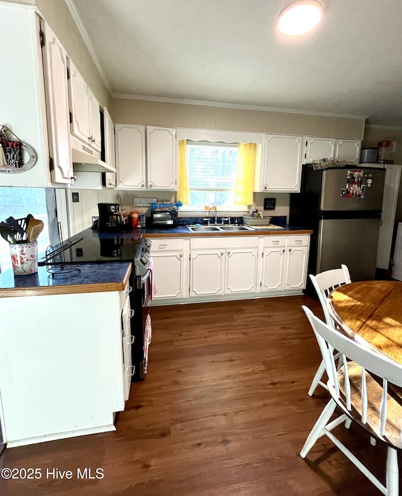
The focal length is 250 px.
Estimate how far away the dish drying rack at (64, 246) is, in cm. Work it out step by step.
Edges: (58, 223), (54, 276)
True span ≈ 31.3 cm
Apparent span = √((58 - 54)² + (276 - 223)²) = 53 px
Depth = focal length × true span / apparent span = 250 × 31.3 / 53 = 147.6 cm
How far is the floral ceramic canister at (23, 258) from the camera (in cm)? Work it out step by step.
Edges: (23, 243), (23, 275)
True span ≈ 17.0 cm
Apparent span = 275 - 243 = 32 px
Depth = focal length × true span / apparent span = 250 × 17.0 / 32 = 132.8 cm
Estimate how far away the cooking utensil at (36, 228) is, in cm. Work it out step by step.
Edges: (37, 219), (30, 243)
True span ≈ 13.2 cm
Apparent span = √((37 - 30)² + (243 - 219)²) = 25 px
Depth = focal length × true span / apparent span = 250 × 13.2 / 25 = 132.0 cm
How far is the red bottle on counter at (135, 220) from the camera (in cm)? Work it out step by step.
Edges: (135, 210), (133, 228)
True span ≈ 21.9 cm
Apparent span = √((135 - 133)² + (228 - 210)²) = 18 px
Depth = focal length × true span / apparent span = 250 × 21.9 / 18 = 304.2 cm
